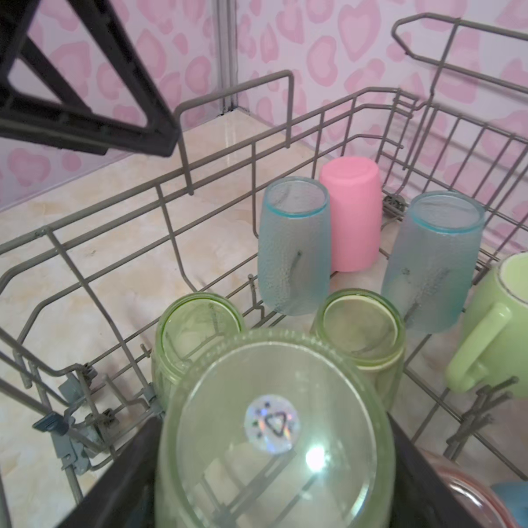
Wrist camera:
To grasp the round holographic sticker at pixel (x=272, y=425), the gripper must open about 13 millimeters.
